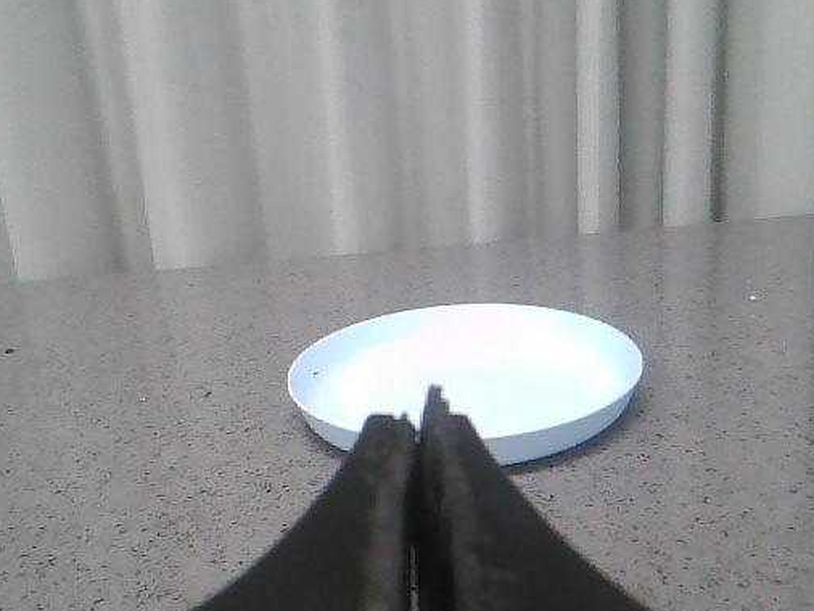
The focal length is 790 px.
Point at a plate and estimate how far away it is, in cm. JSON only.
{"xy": [539, 375], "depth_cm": 43.9}
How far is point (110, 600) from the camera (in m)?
0.28
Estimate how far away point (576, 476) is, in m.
0.34
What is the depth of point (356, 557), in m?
0.08
